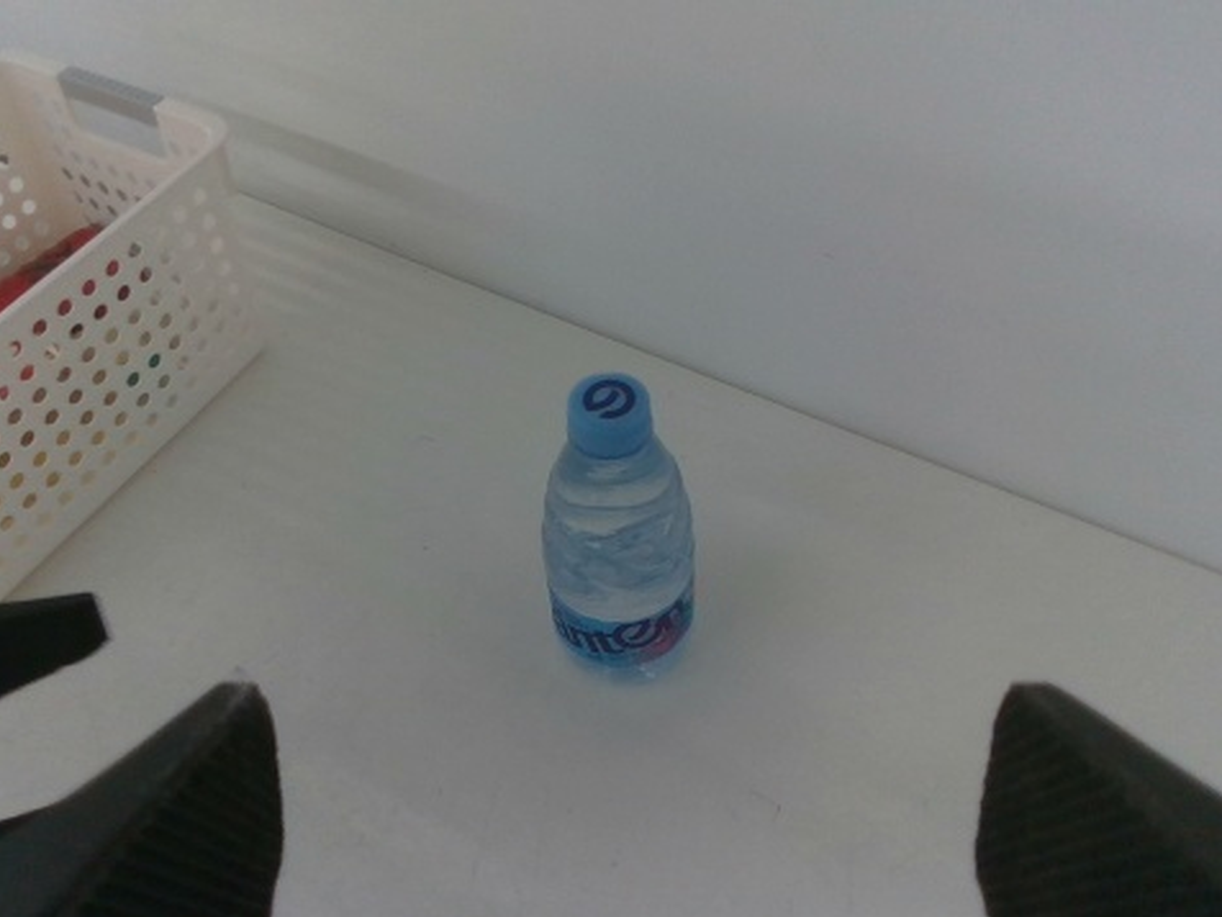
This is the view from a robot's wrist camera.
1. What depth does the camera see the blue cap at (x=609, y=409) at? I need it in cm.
Around 43.0 centimetres.
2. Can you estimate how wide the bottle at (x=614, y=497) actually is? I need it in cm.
About 6.0 centimetres across.
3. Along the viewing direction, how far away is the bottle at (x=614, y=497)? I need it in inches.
Looks like 17.7 inches.
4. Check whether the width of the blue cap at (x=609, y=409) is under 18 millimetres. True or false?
false
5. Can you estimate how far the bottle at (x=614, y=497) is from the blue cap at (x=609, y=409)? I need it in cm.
~3.9 centimetres
